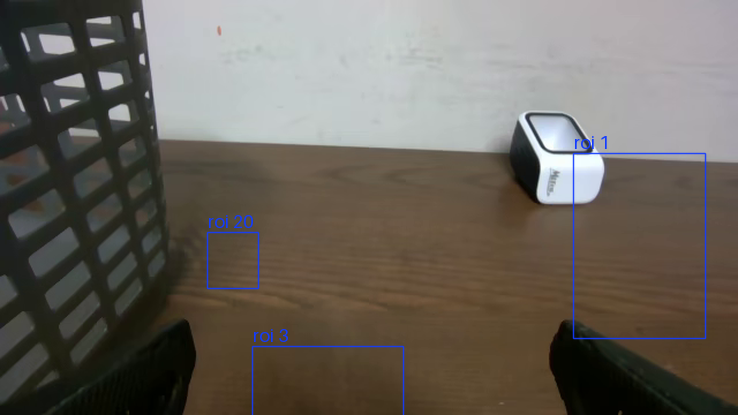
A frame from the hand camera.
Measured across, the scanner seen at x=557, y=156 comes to 11 centimetres.
